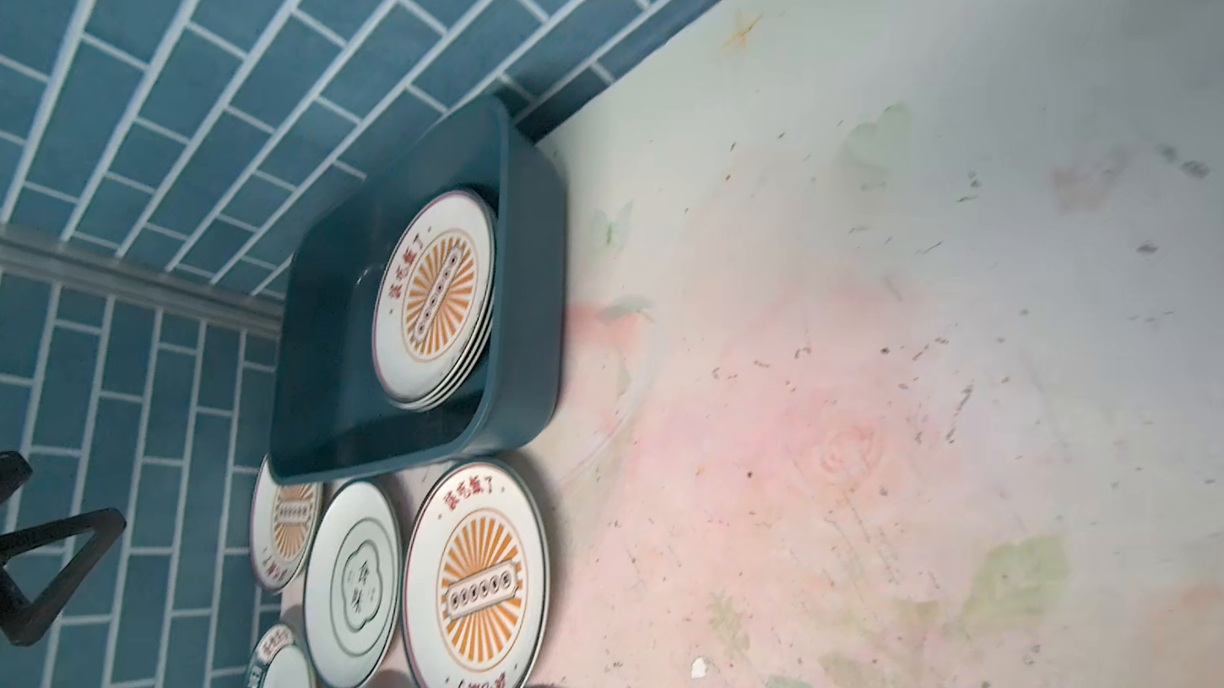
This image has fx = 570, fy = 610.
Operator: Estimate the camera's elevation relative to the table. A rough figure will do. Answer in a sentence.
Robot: The camera is at 11 in.
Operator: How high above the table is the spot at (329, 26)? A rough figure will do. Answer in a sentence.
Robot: It's 6 in up.
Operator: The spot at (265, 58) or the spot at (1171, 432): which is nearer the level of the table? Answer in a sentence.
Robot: The spot at (1171, 432) is lower.
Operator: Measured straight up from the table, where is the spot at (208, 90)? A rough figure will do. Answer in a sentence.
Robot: Its height is 7 in.
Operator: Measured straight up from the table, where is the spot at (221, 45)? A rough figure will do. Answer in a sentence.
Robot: Its height is 7 in.
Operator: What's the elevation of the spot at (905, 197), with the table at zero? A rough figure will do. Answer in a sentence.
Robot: It's 0 in up.
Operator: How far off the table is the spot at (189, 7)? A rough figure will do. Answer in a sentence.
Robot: Its height is 8 in.
